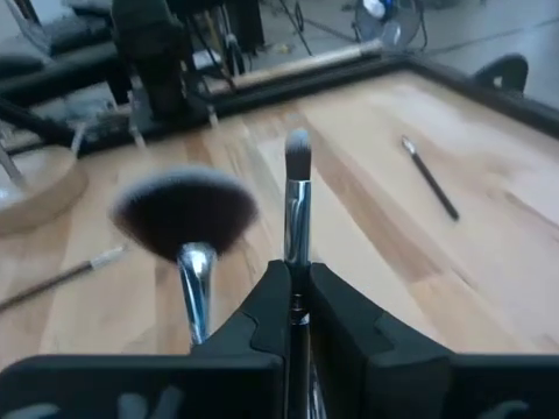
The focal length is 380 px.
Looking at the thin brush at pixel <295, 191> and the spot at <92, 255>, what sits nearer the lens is the thin brush at pixel <295, 191>.
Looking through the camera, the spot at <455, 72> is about 50.4 cm away.
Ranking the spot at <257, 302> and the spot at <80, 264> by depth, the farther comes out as the spot at <80, 264>.
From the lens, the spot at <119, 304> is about 28.8 cm away.
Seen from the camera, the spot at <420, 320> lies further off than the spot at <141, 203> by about 8.7 cm.
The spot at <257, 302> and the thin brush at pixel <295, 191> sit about 4.0 cm from each other.
